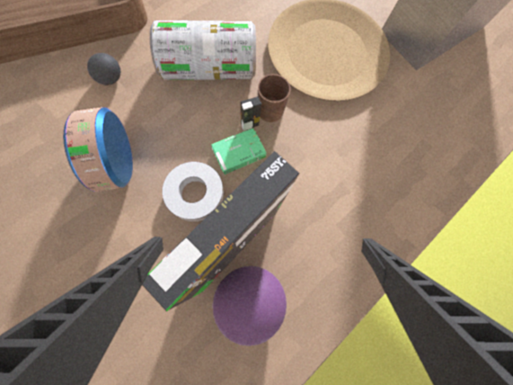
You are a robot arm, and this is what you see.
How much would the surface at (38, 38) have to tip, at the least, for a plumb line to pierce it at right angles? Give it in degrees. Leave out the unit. 90
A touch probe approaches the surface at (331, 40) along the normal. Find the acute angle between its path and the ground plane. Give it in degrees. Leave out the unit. 90
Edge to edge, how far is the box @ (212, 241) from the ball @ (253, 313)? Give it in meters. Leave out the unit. 0.007
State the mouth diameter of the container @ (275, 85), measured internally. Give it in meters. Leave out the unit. 0.036
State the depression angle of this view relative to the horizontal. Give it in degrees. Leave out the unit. 75
